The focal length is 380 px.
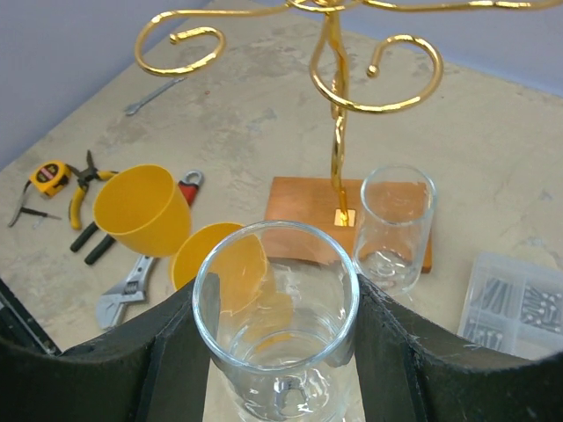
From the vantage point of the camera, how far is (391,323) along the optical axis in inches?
3.63

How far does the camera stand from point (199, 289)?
0.383ft

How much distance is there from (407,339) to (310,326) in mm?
73

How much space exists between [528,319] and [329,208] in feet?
0.82

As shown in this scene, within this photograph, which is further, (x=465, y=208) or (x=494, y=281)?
(x=465, y=208)

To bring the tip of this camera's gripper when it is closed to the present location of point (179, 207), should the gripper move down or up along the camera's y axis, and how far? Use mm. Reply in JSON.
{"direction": "up", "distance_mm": 31}

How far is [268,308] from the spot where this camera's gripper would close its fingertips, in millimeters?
12

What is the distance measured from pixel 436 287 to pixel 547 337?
0.12m

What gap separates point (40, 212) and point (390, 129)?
569 mm

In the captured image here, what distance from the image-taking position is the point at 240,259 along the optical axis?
0.12m

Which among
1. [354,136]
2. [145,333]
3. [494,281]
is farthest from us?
[354,136]

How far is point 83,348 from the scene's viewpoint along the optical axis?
0.246ft

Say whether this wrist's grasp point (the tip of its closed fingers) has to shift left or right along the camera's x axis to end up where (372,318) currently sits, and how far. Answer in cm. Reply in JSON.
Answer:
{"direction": "right", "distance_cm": 2.5}

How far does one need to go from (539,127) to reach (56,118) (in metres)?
0.82

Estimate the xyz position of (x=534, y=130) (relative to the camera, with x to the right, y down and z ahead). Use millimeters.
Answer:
(361, -115, 534)

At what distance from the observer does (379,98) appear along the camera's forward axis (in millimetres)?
617

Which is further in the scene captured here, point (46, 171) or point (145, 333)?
point (46, 171)

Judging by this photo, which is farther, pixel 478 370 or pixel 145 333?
pixel 145 333

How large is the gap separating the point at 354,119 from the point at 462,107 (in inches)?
6.47

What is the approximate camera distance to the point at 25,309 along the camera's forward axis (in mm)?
532

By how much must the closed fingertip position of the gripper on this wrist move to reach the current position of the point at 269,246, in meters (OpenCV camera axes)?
(-0.005, -0.017, -0.023)

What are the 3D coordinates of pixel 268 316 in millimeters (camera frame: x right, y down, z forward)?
(-5, 40, 144)

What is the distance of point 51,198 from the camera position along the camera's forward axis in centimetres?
63.0

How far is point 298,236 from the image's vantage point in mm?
121

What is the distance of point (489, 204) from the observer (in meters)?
0.49

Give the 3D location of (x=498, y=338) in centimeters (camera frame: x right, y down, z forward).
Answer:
(21.8, 12.9, 37.5)

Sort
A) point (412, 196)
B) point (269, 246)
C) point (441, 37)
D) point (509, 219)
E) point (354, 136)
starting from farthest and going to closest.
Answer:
point (441, 37), point (354, 136), point (509, 219), point (412, 196), point (269, 246)
